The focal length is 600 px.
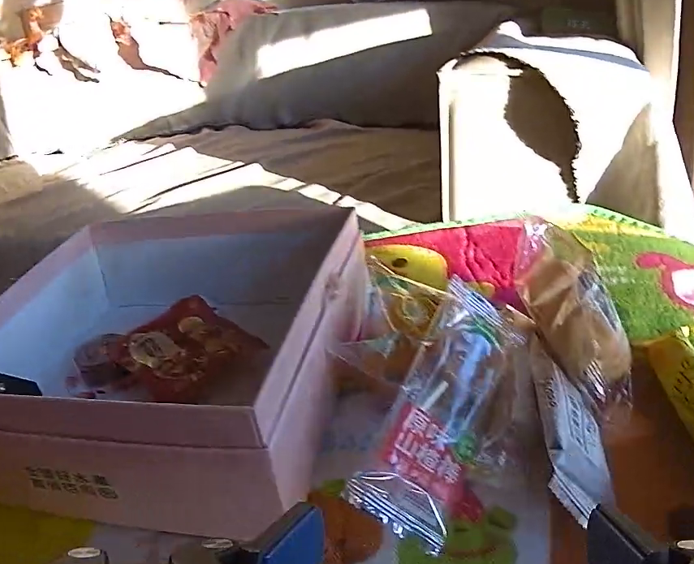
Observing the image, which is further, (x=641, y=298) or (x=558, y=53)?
(x=558, y=53)

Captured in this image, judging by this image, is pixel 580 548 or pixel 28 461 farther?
pixel 28 461

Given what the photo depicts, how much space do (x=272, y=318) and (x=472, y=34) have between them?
1.014 m

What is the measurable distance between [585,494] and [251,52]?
1.337 metres

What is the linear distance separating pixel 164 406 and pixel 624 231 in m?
0.408

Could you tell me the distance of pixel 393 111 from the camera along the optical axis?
127.2 centimetres

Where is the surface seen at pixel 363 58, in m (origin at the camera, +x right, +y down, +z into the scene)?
(0.021, -0.490, 1.263)

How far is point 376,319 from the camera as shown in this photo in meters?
0.297

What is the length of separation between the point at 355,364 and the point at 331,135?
3.154 feet

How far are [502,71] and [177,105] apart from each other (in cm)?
102.2

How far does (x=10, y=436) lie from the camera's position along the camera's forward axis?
22.0 cm

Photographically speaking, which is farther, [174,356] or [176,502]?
[174,356]

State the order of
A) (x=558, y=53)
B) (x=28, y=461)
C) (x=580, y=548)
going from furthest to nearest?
(x=558, y=53), (x=28, y=461), (x=580, y=548)

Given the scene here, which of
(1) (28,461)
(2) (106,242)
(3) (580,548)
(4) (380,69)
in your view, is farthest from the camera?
(4) (380,69)

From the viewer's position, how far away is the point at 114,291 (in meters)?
0.411

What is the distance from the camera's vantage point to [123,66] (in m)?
1.436

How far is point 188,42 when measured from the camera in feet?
4.467

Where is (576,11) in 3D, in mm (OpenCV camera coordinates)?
(442, -575, 1101)

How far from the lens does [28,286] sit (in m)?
0.338

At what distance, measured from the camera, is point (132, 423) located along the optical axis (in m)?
0.206

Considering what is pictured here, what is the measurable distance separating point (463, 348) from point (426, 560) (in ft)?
0.299

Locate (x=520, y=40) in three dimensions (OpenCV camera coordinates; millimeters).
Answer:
(246, -374, 843)

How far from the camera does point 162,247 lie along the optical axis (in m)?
0.396
